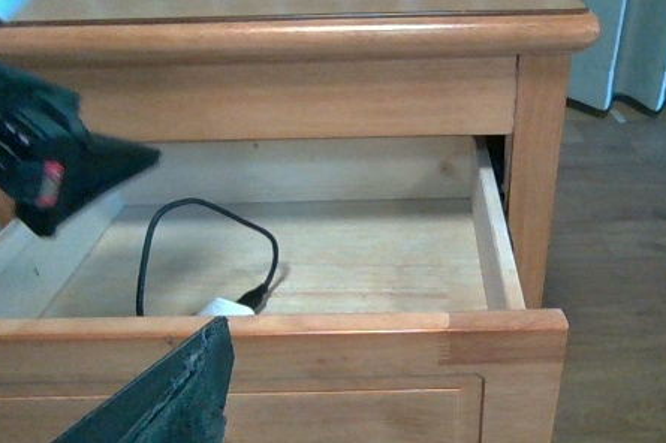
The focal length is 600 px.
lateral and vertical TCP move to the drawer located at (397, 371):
18 millimeters to the left, then 149 millimeters down
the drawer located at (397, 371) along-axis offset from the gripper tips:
134 millimeters
